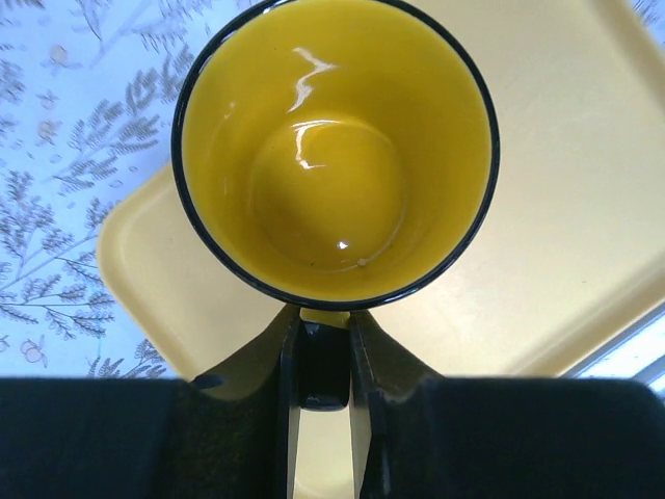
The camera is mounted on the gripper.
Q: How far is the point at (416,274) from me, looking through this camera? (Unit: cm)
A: 11.1 centimeters
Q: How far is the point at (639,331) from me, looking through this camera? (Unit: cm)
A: 23.0 centimeters
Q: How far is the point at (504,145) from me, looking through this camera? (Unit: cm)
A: 22.2 centimeters
